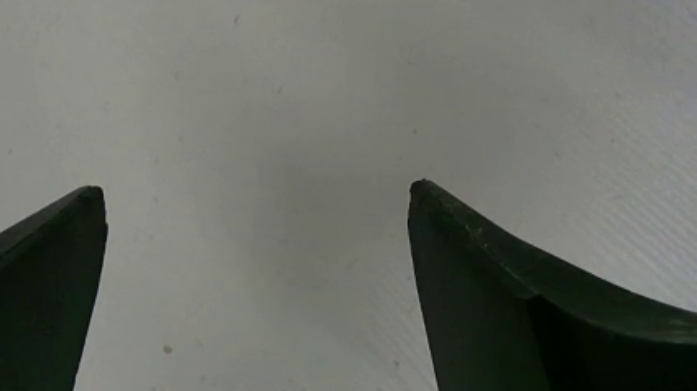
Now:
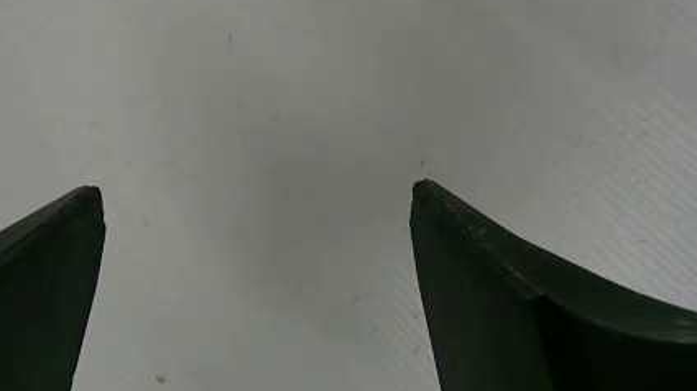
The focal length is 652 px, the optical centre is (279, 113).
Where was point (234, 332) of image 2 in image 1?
[237, 301]
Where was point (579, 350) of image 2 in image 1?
on the gripper
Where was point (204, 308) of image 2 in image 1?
[209, 278]
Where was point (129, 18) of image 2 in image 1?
[142, 4]
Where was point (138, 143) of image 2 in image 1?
[150, 122]
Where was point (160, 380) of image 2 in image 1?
[166, 350]
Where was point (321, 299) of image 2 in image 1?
[320, 266]
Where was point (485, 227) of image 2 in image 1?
on the gripper
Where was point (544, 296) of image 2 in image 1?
on the gripper
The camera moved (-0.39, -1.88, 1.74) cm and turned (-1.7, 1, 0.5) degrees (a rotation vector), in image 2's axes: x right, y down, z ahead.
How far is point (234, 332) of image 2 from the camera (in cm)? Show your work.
Same point in image 1: (237, 301)
Lens distortion: small
Without the rotation = (237, 301) rotated by (1.7, -1, -0.5) degrees = (227, 281)
Shift in y = 281 - 332 = -51 px
Pixels from centre = 281 - 113 = 168 px
Depth = (focal length * move down - pixels from centre * move ahead) / shift = (652 * (-1.88) - 168 * 1.74) / (-51) = (-1225.76 - 292.32) / (-51) = -1518.08 / (-51) = 29.8 cm
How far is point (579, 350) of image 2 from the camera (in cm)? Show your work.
Same point in image 1: it moves with the camera, so can't triangulate
Depth ≈ 6.6 cm
